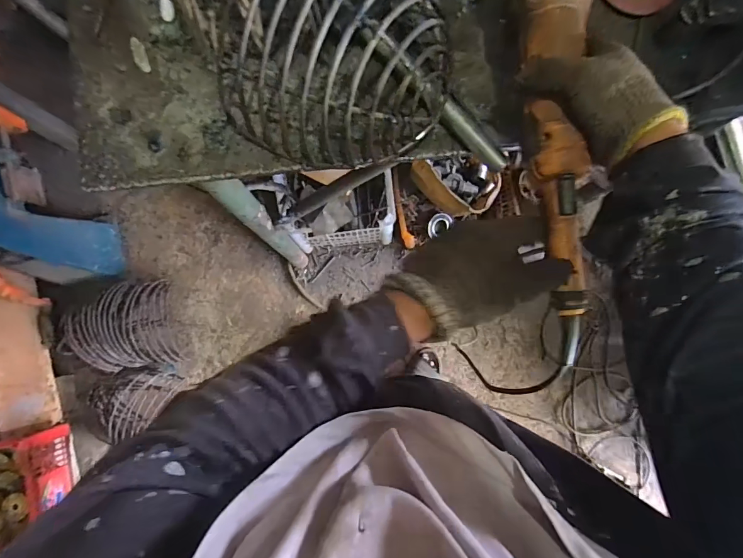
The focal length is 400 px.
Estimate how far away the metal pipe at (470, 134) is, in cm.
42.7
